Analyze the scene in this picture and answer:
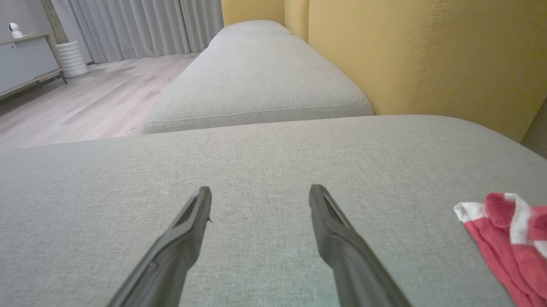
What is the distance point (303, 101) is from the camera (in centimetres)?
55.7

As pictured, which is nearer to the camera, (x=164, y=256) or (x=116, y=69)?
(x=164, y=256)

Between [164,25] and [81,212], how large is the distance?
12.134ft

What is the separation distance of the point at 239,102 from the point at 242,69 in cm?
20.9

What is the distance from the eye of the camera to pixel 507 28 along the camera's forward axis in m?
0.43

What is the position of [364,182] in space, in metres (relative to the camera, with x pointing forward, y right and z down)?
(0.242, 0.088, 0.029)

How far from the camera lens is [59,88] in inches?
90.08

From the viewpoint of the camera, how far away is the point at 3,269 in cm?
16.3

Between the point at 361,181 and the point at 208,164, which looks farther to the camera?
the point at 208,164

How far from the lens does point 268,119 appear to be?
55.0 cm

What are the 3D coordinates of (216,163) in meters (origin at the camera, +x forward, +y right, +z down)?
(0.277, -0.066, 0.012)

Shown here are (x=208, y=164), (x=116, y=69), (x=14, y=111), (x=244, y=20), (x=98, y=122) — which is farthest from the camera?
(x=116, y=69)

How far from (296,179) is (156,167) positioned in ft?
0.53

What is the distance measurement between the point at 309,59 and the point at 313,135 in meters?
0.56

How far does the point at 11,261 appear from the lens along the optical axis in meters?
0.17

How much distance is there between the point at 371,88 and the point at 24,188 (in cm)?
67.7

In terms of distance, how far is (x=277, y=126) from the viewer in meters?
0.38

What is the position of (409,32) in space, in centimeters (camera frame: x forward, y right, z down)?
(48.5, 25.1, -22.5)

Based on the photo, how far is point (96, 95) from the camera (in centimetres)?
197.3

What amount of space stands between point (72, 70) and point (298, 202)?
3.45 meters

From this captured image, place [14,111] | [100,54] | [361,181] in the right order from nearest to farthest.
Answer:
[361,181] → [14,111] → [100,54]

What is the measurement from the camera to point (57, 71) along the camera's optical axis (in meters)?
2.35
